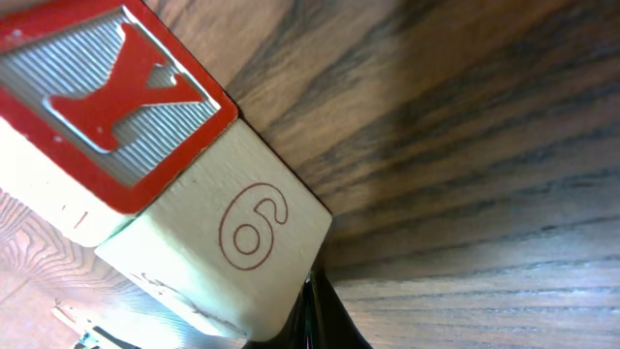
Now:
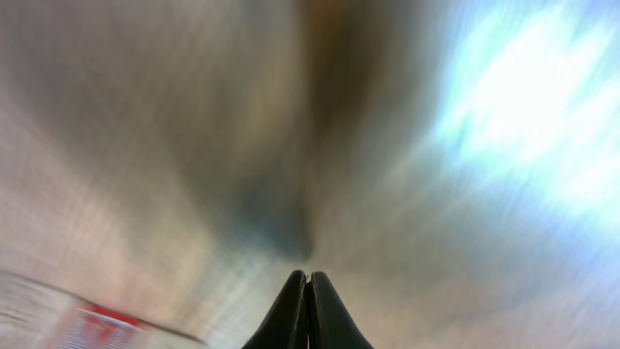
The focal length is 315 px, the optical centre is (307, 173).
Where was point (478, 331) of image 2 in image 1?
out of view
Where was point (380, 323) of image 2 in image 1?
out of view
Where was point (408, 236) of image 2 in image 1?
out of view
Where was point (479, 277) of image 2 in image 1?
out of view
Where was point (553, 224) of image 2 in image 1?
out of view
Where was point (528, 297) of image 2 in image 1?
out of view
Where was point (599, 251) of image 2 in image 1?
out of view
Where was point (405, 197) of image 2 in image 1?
out of view
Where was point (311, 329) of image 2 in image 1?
on the gripper
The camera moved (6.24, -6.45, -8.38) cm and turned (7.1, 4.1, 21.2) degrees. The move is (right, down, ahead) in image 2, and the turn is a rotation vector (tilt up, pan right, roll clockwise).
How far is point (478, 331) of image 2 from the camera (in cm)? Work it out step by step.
In image 1: out of view, so can't triangulate
Estimated depth ~ 12.0 cm
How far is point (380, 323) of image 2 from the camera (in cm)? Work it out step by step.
In image 1: out of view, so can't triangulate
Estimated depth ~ 12.5 cm
